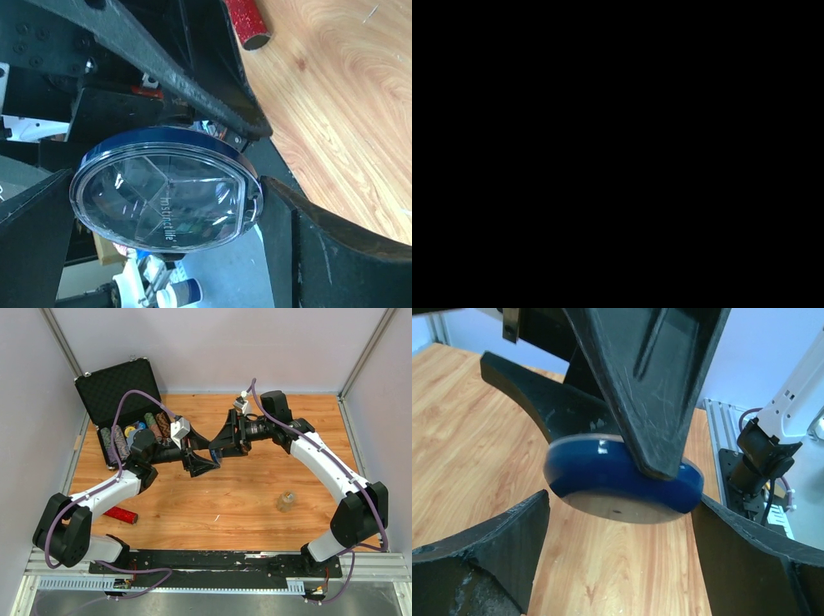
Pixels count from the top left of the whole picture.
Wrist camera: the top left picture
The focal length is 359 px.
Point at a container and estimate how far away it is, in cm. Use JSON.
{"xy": [166, 201], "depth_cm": 13.2}
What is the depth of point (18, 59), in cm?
16.4
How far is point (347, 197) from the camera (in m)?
0.40
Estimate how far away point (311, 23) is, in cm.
41.9
